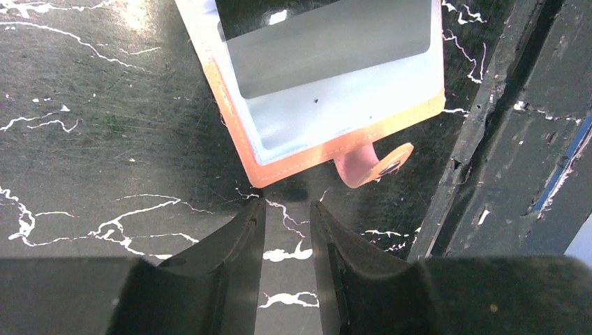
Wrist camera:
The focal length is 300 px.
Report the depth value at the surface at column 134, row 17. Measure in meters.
0.107 m

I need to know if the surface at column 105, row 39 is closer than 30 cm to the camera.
Yes

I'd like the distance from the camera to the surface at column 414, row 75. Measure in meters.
0.138 m

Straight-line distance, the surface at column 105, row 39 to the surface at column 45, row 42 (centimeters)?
1.9 cm

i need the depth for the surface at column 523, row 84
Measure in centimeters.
17.1 cm

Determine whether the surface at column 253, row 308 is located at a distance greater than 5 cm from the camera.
Yes

